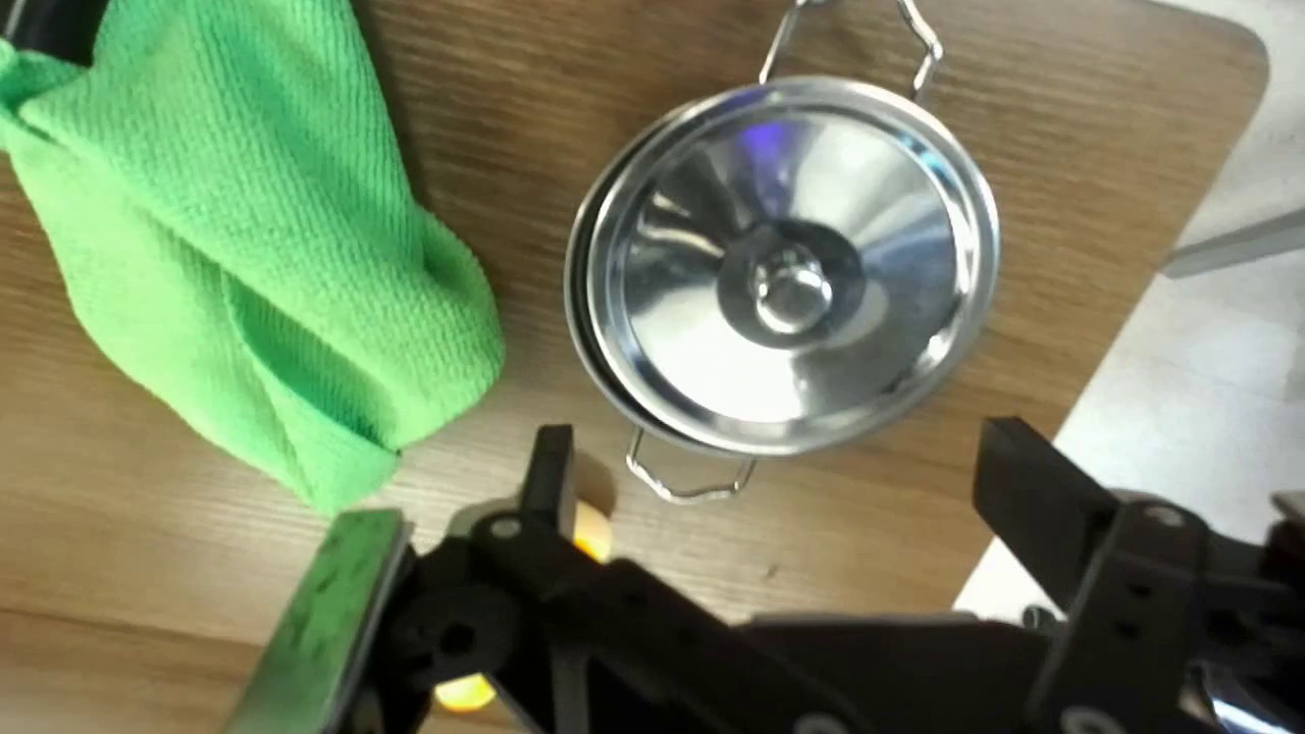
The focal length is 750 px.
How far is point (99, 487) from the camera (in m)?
0.258
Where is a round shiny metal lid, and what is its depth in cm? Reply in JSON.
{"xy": [790, 268], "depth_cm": 18.8}
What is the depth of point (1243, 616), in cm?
10.3
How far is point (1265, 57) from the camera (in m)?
0.189
